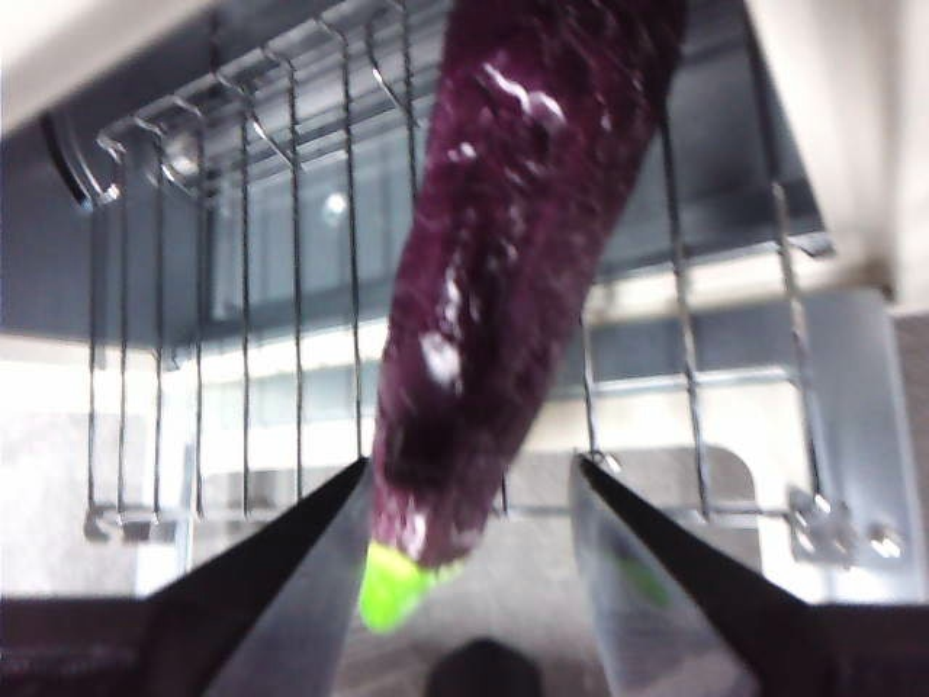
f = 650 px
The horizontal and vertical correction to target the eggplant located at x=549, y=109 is 0.013 meters right and 0.070 meters up.
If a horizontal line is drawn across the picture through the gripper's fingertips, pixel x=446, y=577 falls below it.
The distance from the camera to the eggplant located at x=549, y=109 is 0.115 meters.
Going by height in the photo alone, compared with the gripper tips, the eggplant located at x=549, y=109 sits higher.
